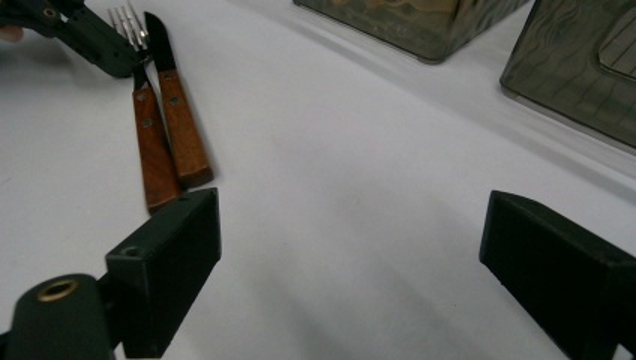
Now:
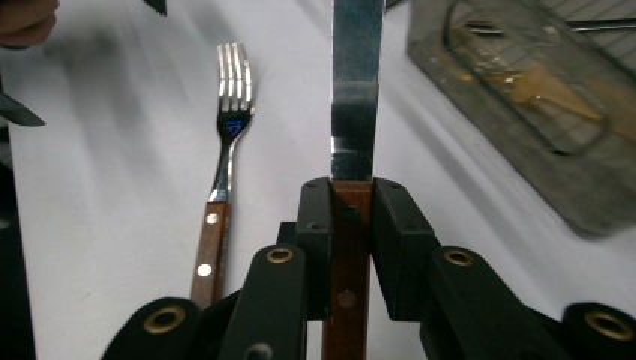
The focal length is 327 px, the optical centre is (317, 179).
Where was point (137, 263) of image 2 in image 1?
[64, 148]
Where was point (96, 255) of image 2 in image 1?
[17, 152]
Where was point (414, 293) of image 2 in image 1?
on the gripper
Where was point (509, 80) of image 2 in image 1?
out of view
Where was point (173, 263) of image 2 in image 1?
[102, 140]
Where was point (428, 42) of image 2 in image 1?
out of view
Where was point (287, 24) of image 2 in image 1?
[197, 0]
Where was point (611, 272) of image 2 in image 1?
[451, 75]
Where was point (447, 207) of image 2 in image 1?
[335, 66]
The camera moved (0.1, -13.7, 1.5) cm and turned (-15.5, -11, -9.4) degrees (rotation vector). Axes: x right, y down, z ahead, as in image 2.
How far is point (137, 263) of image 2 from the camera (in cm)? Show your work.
Match in image 1: (64, 148)
Lens distortion: small
Without the rotation = (64, 148) rotated by (15.5, 11, 9.4) degrees = (152, 28)
Parallax in y = 28 − 263 = -235 px
Pixels from centre = 28 − 179 = -151 px
Depth = (focal length × move down − pixels from centre × move ahead) ÷ parallax = (327 × (-13.7) − (-151) × 1.5) ÷ (-235) = (-4479.9 − (-226.5)) ÷ (-235) = -4253.4 ÷ (-235) = 18.1 cm
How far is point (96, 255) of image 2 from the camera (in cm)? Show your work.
Match in image 1: (17, 152)
Lens distortion: small
Without the rotation = (17, 152) rotated by (15.5, 11, 9.4) degrees = (114, 27)
Parallax in y = 27 − 255 = -228 px
Pixels from centre = 27 − 179 = -152 px
Depth = (focal length × move down − pixels from centre × move ahead) ÷ parallax = (327 × (-13.7) − (-152) × 1.5) ÷ (-228) = (-4479.9 − (-228)) ÷ (-228) = -4251.9 ÷ (-228) = 18.6 cm
